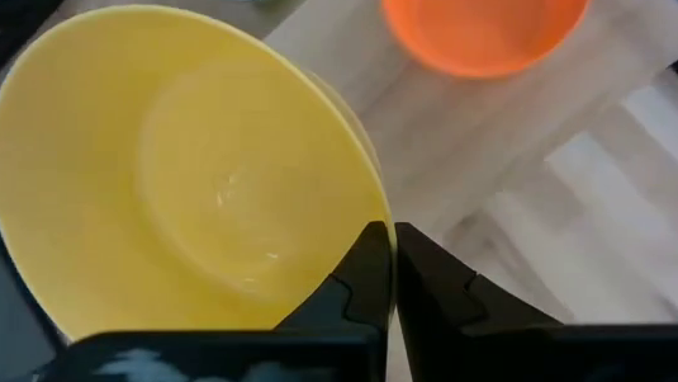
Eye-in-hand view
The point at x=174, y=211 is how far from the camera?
Approximately 0.158 m

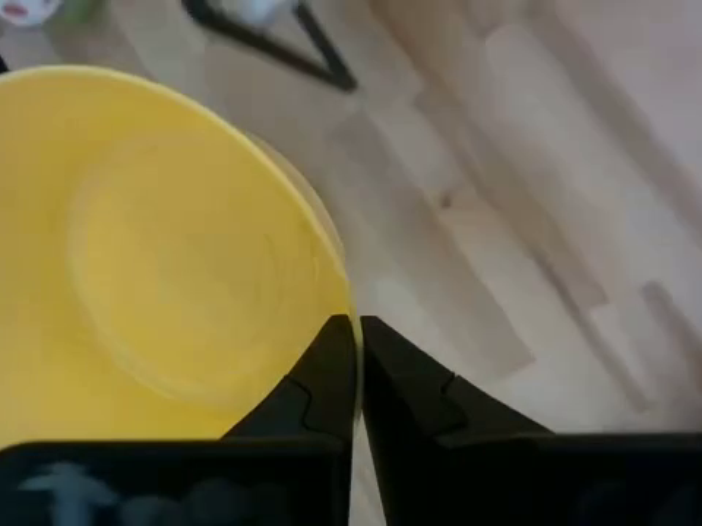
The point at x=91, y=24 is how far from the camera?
Approximately 0.426 m

